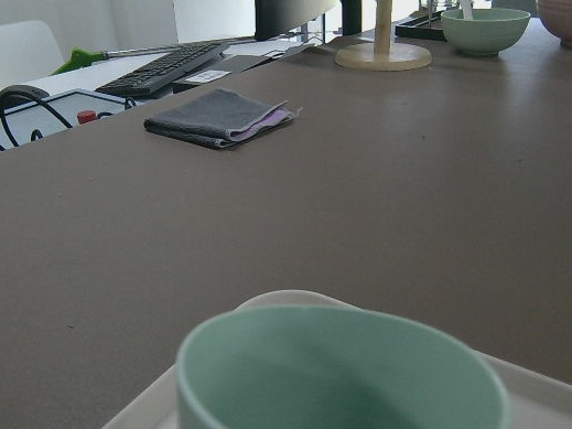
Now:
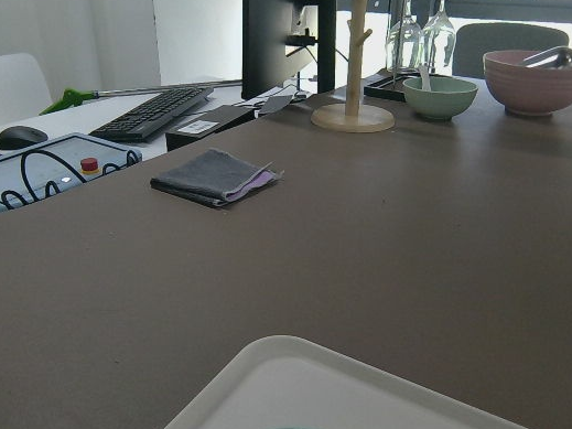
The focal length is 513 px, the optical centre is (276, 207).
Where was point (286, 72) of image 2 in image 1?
[306, 12]
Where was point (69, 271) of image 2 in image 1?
[34, 220]
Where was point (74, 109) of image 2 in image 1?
[83, 70]
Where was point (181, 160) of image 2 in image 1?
[181, 100]
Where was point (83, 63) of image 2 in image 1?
[99, 31]
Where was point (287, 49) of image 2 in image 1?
out of view
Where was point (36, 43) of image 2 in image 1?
[51, 12]
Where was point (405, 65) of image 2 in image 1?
[441, 1]
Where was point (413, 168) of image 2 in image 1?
[456, 102]
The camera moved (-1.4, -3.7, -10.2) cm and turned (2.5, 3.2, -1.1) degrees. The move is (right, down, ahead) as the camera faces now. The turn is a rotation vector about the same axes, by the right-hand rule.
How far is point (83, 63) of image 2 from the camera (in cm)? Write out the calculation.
In image 1: (99, 31)
Lens distortion: small
With the camera's turn undone = (99, 31) rotated by (-2.5, -3.2, 1.1) degrees = (72, 49)
Disparity in y = 49 - 63 = -14 px
Pixels from centre = 49 - 207 = -158 px
Depth = (focal length * move down - pixels from centre * move ahead) / disparity = (513 * (-3.7) - (-158) * (-10.2)) / (-14) = (-1898.1 - 1611.6) / (-14) = -3509.7 / (-14) = 250.7 cm
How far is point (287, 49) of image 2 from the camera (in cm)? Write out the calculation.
In image 1: out of view, so can't triangulate
Estimated depth ~ 109.1 cm
